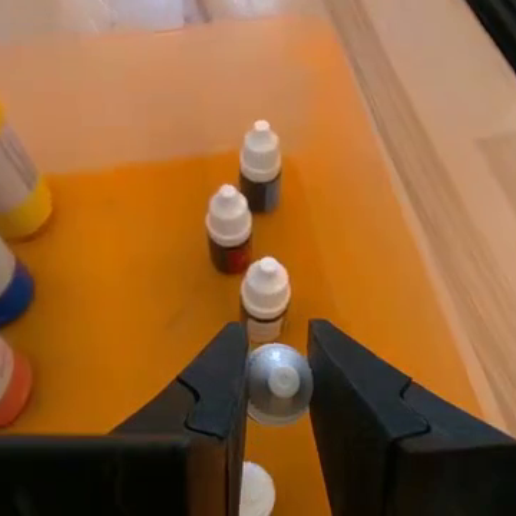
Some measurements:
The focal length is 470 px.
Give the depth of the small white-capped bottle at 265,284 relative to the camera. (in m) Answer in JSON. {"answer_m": 0.159}
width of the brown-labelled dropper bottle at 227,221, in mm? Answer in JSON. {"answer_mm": 18}
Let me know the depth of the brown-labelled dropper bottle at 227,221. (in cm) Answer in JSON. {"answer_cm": 17.9}
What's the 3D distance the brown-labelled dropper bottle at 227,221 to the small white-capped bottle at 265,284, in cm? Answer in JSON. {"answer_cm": 3.3}
